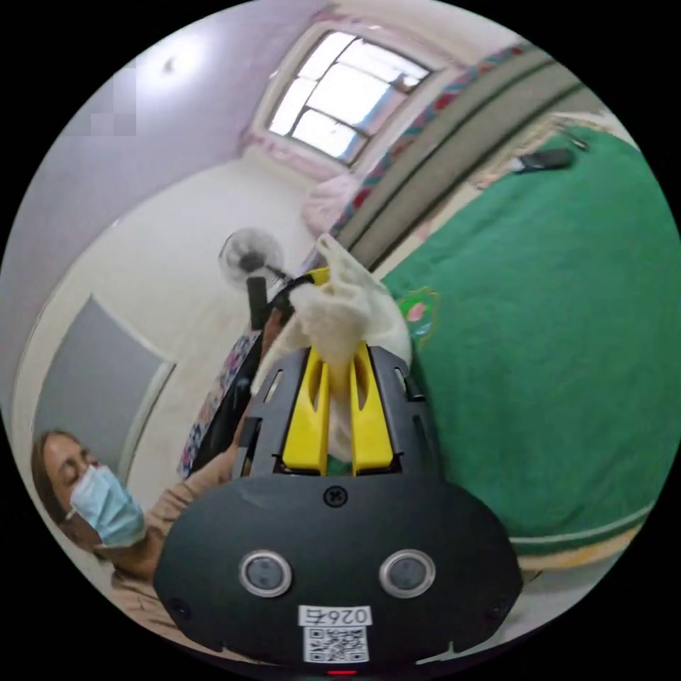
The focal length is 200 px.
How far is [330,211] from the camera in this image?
2119 mm

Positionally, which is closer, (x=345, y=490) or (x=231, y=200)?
(x=345, y=490)

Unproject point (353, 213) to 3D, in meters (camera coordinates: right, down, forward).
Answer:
(0.085, -0.935, 1.244)

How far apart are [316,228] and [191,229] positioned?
4.969ft

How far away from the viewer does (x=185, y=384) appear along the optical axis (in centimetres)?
135.2

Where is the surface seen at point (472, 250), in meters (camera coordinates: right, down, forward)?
(0.299, -0.213, 0.367)

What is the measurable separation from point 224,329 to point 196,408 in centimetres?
73.6

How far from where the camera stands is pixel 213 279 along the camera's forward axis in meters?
1.657

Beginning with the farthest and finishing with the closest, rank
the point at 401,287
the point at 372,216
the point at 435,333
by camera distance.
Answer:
the point at 372,216
the point at 401,287
the point at 435,333

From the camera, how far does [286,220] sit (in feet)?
7.274

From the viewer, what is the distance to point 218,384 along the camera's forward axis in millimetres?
1388

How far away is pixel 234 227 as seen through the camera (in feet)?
6.092

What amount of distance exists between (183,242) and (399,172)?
212.8cm

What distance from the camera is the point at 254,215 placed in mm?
1999

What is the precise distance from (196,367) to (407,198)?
6.739ft

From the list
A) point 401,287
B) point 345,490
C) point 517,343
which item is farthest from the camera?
point 401,287

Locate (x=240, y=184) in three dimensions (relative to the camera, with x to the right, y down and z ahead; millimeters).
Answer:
(-1362, -2150, 1970)

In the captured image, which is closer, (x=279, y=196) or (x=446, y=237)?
(x=446, y=237)

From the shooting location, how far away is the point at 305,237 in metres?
2.306

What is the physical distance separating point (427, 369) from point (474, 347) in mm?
92

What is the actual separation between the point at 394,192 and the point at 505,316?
4.054 ft

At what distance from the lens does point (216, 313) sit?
1.609 meters

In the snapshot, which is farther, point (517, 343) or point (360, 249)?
point (360, 249)
